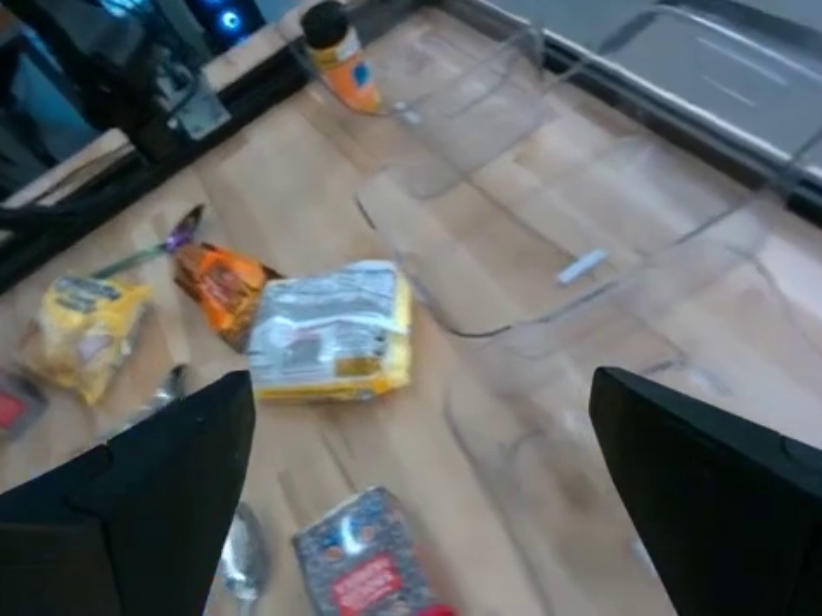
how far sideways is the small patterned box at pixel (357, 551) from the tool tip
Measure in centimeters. Approximately 2.5 cm to the left.
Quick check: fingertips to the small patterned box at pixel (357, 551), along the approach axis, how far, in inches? 6.0 in from the fingertips.
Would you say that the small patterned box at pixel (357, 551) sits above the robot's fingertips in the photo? No.
